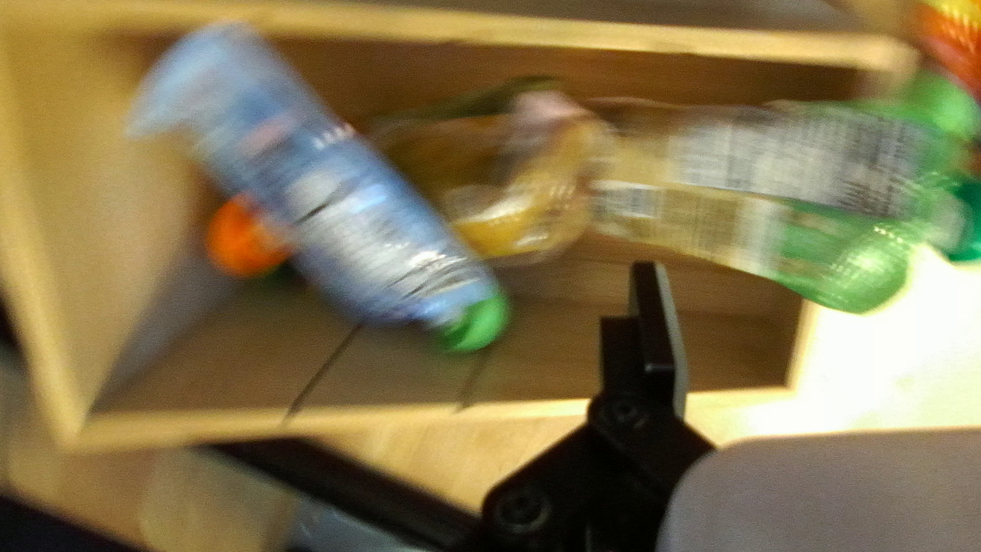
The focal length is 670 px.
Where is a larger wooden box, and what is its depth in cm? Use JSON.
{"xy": [424, 21], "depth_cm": 19.3}
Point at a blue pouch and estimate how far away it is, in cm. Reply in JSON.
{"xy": [322, 191], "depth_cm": 21.7}
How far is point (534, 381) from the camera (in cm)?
26.8
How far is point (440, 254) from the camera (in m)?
0.238
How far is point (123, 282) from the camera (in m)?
0.244
